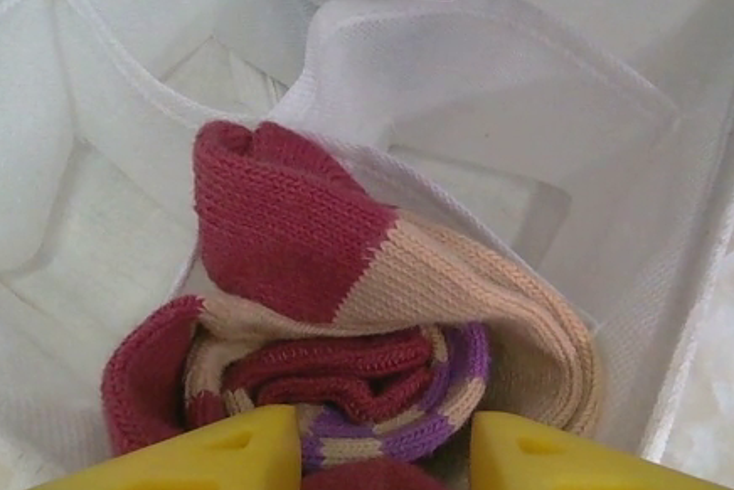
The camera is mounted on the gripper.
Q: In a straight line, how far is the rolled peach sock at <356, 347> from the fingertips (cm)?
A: 1.6
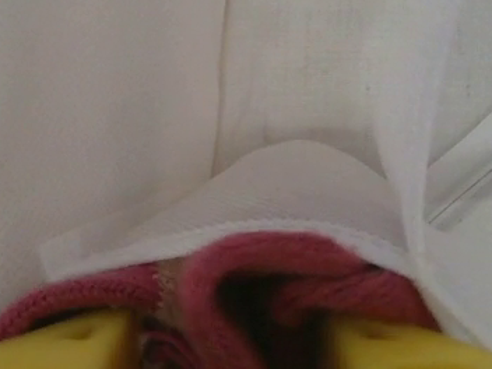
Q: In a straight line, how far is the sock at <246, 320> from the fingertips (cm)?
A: 0.8
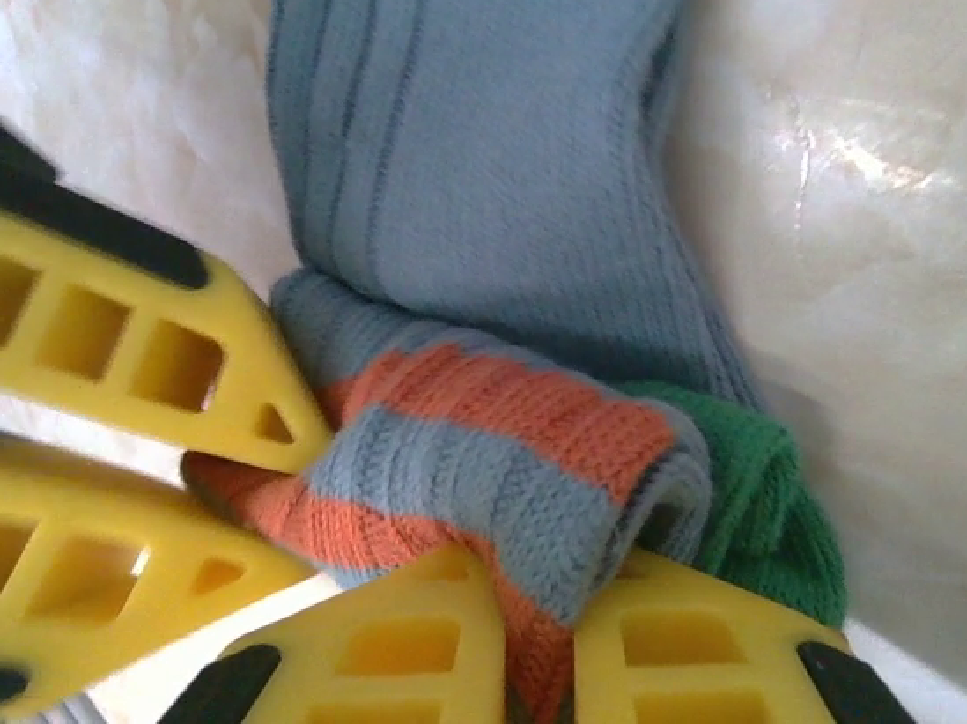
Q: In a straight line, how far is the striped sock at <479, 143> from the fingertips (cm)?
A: 6.2
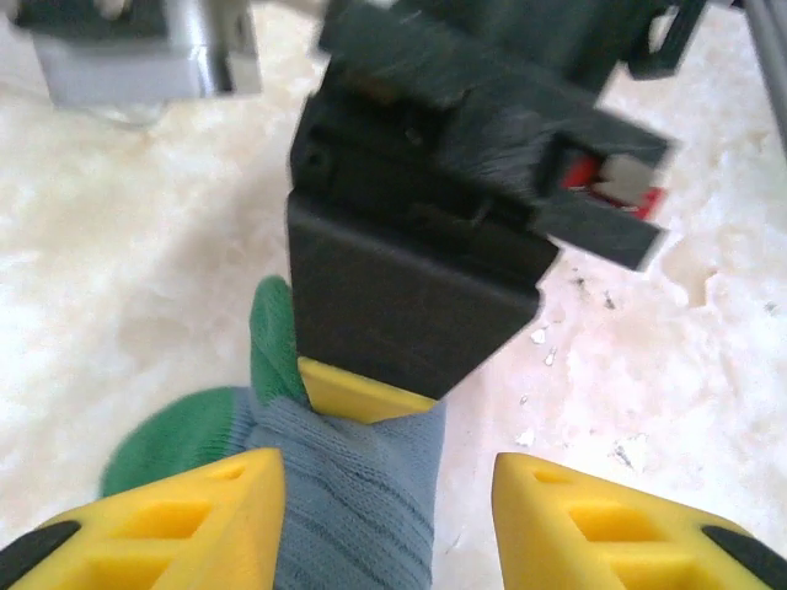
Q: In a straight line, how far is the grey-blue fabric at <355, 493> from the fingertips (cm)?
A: 3.6
